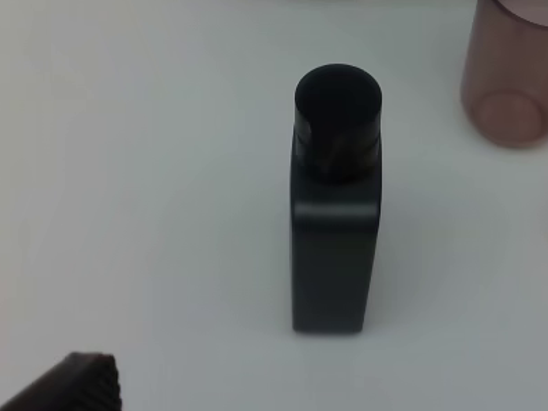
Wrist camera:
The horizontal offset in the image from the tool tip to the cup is 7 centimeters to the right.
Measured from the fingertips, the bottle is 17 centimeters away.
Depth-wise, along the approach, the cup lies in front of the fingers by 28 centimeters.
